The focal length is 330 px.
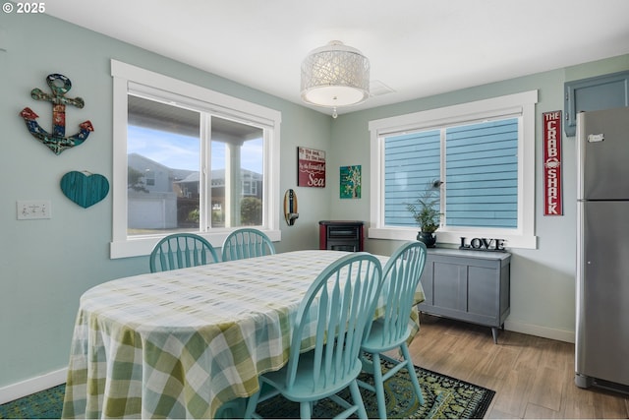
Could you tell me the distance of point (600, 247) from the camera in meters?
2.09

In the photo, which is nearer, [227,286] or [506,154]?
[227,286]

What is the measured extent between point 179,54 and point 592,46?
321cm

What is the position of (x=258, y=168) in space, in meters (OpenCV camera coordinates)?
(-0.62, -0.46, 3.68)

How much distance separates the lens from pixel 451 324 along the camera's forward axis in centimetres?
335

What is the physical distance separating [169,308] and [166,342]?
224mm

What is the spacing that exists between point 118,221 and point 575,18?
11.2 ft

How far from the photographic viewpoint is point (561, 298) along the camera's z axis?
291cm

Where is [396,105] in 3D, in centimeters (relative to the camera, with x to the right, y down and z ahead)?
(96, -122, 388)

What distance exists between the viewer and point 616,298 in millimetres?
2045

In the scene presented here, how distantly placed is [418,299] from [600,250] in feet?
3.87

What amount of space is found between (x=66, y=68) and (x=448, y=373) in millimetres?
3344

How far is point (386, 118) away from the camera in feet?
12.9

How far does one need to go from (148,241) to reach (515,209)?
333cm

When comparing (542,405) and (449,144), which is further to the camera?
(449,144)

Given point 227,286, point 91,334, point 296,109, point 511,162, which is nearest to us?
point 91,334

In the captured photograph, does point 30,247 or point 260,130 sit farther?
point 260,130

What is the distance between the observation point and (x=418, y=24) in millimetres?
2217

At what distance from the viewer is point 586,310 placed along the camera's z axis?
2137 mm

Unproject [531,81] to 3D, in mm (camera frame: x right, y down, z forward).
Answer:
(1990, -1182, 3049)

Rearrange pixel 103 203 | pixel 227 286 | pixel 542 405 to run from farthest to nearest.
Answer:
pixel 103 203, pixel 542 405, pixel 227 286

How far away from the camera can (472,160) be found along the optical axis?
3484mm

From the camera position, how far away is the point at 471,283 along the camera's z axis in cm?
296
